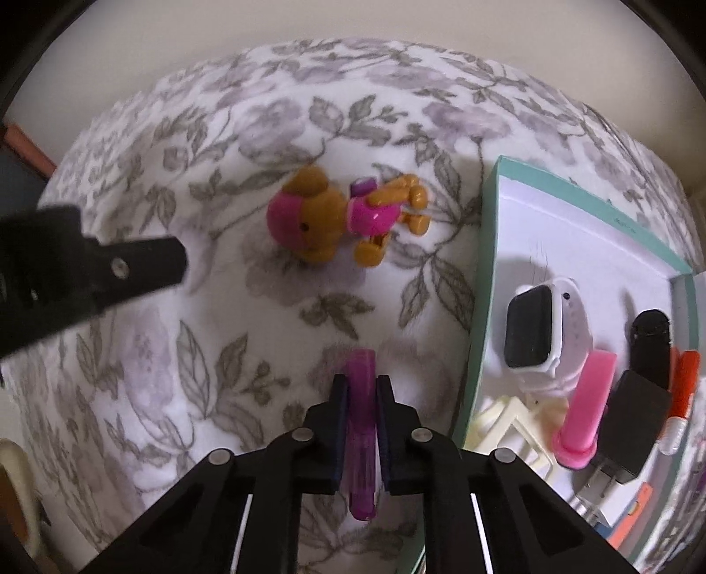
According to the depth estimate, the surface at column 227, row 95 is 19 centimetres from the camera.
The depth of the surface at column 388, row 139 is 16 centimetres.
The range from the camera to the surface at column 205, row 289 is 15 centimetres.
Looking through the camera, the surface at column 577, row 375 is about 9 centimetres away.
